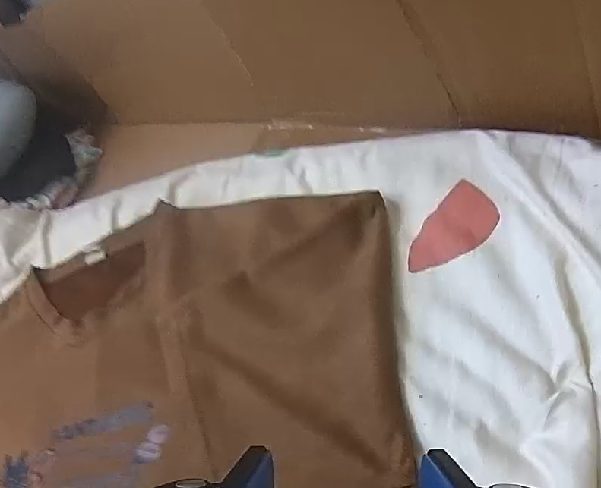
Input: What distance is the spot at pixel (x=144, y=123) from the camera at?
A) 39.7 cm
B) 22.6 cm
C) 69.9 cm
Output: C
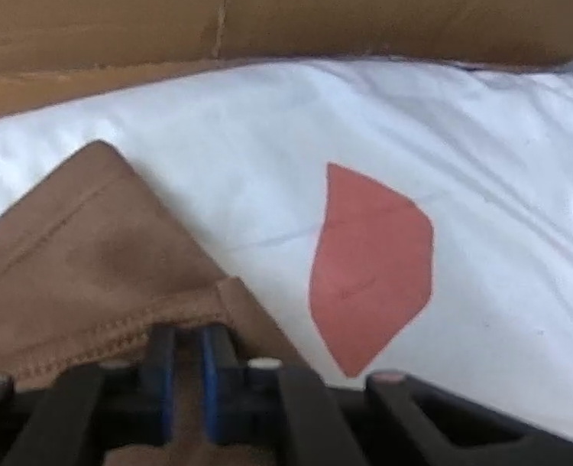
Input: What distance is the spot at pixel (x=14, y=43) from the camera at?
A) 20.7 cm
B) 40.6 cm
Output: A
